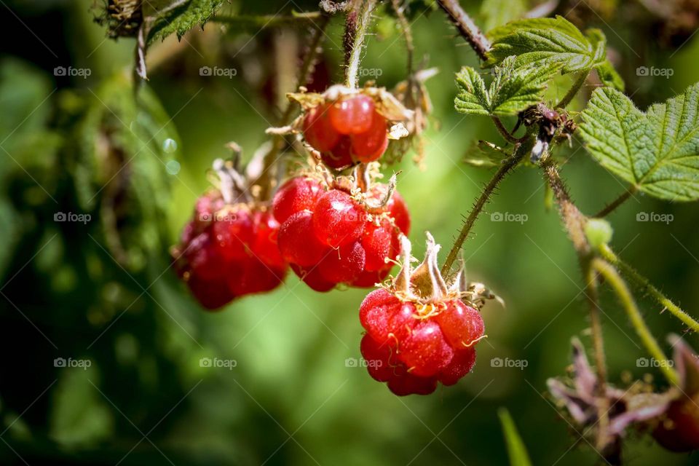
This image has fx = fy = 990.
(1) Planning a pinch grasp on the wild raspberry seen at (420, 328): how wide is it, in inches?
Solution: 0.6 inches
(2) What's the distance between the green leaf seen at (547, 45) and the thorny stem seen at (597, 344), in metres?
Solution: 0.036 metres
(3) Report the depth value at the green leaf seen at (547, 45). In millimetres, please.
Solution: 120 millimetres
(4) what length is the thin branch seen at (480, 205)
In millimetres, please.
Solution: 17 millimetres
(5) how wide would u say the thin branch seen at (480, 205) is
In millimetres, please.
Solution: 1 millimetre
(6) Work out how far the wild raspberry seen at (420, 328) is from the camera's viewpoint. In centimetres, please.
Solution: 11.5 centimetres
